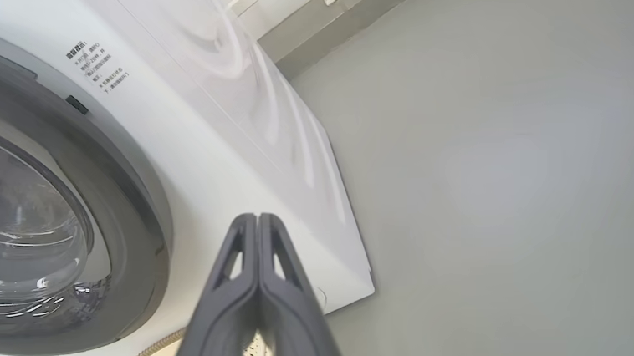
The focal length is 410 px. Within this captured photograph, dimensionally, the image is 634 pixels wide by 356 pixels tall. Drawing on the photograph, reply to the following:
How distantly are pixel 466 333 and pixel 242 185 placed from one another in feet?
0.98

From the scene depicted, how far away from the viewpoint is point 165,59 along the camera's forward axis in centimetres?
34.1

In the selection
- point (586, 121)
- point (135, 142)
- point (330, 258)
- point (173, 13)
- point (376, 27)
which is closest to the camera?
point (135, 142)

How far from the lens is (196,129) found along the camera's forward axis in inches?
14.10

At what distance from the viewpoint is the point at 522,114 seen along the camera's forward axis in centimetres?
64.6

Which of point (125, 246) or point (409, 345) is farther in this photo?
point (409, 345)

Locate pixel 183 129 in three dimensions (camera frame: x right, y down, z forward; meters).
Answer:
(-0.122, -0.043, 0.356)

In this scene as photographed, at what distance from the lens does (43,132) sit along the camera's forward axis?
29.0cm

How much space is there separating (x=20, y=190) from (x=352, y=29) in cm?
90.0

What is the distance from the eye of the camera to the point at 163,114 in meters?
0.34

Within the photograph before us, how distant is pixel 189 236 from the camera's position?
443mm

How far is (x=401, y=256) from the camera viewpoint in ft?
1.97

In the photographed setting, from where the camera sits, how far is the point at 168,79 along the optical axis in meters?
0.33

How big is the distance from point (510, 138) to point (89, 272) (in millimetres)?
584

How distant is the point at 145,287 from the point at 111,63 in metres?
0.24

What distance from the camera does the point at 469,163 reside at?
640mm

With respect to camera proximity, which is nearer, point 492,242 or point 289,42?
point 492,242

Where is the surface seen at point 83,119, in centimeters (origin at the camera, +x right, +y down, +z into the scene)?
(-19.1, -4.7, 30.4)

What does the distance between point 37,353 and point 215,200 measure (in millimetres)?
343

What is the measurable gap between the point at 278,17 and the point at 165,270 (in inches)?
35.17

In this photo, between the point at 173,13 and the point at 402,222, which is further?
the point at 402,222

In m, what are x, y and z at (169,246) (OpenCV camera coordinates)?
(-0.150, 0.071, 0.398)

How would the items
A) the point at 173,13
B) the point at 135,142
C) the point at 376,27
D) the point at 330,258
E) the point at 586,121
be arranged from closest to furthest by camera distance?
the point at 135,142 < the point at 173,13 < the point at 330,258 < the point at 586,121 < the point at 376,27
